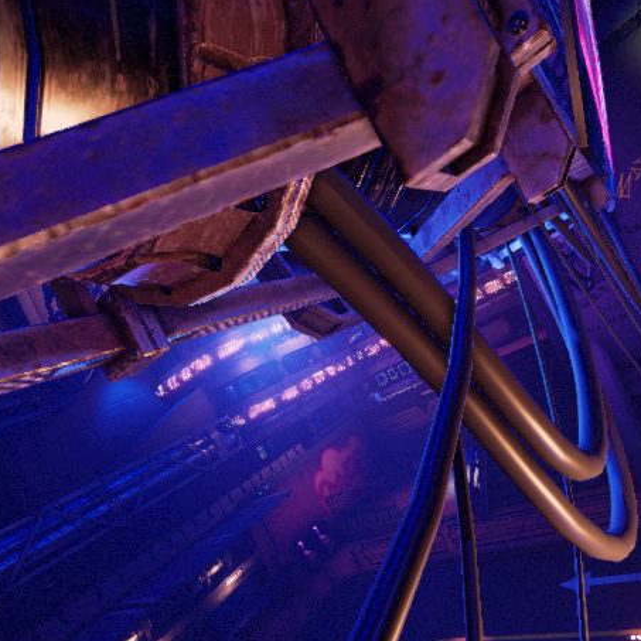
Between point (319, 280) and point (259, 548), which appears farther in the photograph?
point (259, 548)

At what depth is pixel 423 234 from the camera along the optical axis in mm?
2511

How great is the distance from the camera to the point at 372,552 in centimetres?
2447

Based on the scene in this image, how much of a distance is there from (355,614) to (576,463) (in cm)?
2119

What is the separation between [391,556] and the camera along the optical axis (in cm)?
103

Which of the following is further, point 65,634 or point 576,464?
point 65,634

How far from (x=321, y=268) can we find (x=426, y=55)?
141 centimetres

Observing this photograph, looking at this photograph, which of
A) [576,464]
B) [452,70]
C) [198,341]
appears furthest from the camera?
[198,341]

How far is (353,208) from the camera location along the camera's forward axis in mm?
1891

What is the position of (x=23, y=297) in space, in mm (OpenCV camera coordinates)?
(-19562, -1367, 31694)

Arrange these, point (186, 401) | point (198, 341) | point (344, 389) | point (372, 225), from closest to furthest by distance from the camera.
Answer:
point (372, 225)
point (186, 401)
point (198, 341)
point (344, 389)

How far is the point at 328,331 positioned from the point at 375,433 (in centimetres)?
3273

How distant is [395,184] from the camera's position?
260cm

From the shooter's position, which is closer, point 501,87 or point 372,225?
point 501,87

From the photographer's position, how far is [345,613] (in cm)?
2023

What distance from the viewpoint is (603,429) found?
3.34 metres

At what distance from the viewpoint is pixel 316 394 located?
35.0 m

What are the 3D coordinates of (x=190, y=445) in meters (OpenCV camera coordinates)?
(-7.02, 6.86, 24.88)

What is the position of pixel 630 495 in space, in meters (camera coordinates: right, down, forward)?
(2.89, 1.64, 3.93)

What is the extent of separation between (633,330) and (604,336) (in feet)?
3.41

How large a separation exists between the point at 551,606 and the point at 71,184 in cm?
1834

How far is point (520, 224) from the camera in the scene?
4601 millimetres

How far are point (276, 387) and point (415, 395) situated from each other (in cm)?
1033
